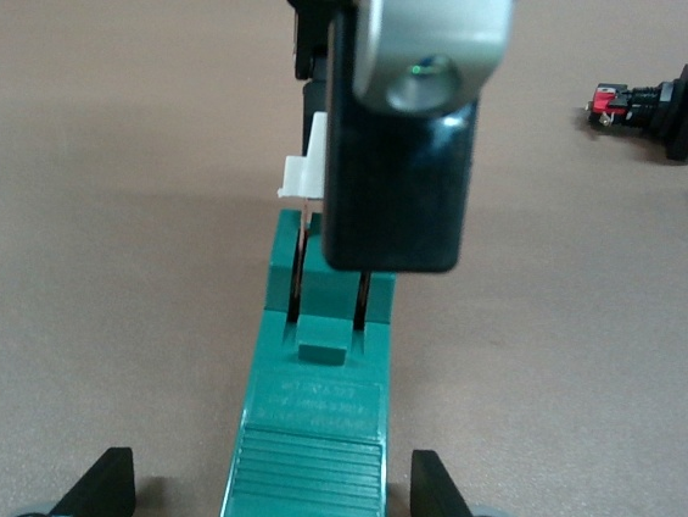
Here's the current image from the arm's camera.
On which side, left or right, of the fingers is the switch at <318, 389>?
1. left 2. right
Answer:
2.
